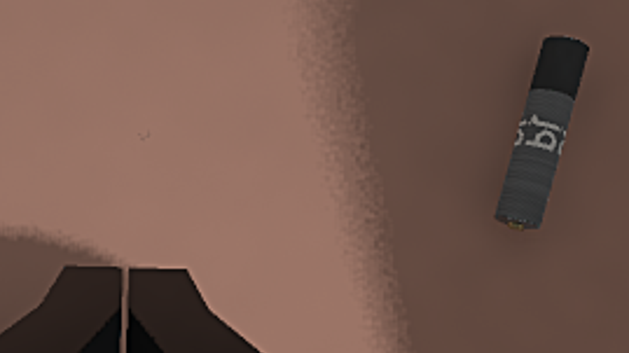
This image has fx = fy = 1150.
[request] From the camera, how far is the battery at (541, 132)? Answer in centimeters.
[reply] About 27.4 centimeters
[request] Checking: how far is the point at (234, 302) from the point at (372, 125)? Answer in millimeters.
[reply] About 55 millimeters
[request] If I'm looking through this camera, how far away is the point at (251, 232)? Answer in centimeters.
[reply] About 28.1 centimeters
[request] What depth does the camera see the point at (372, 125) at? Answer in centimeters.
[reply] About 28.6 centimeters
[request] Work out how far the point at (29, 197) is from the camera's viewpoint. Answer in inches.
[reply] About 11.2 inches
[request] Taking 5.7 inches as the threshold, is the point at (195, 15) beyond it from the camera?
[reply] Yes
